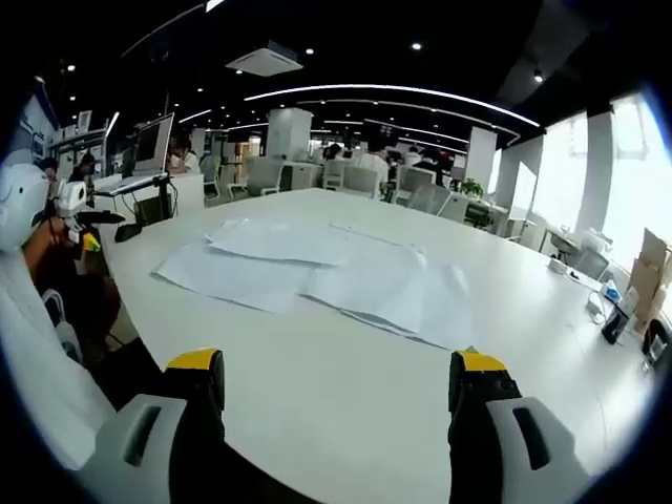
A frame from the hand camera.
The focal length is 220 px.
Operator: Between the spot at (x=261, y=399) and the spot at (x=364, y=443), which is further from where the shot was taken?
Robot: the spot at (x=261, y=399)
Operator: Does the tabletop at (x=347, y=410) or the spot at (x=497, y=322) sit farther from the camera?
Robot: the spot at (x=497, y=322)
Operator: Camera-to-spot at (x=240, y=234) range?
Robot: 0.523 metres
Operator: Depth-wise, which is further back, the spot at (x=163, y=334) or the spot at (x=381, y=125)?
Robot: the spot at (x=381, y=125)
